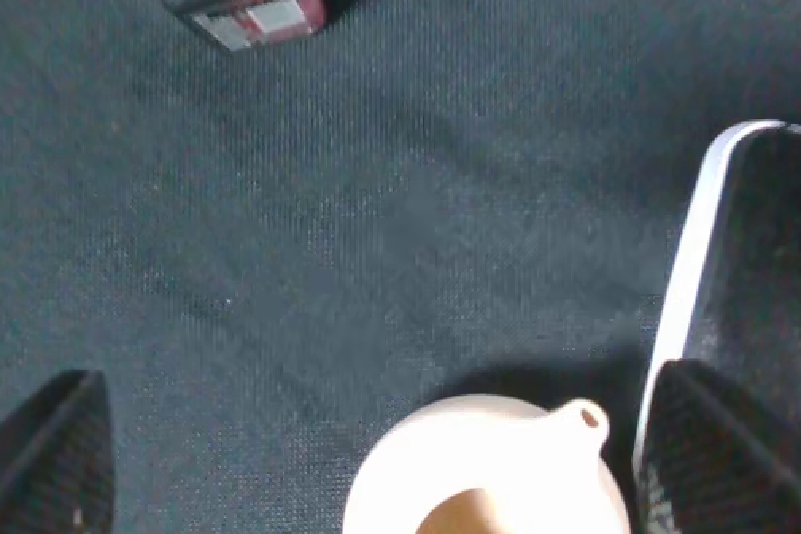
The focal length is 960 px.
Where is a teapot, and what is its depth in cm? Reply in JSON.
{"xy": [495, 510], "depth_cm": 32.1}
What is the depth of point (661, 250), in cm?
32.8
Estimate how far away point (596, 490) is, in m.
0.286
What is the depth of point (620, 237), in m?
0.329
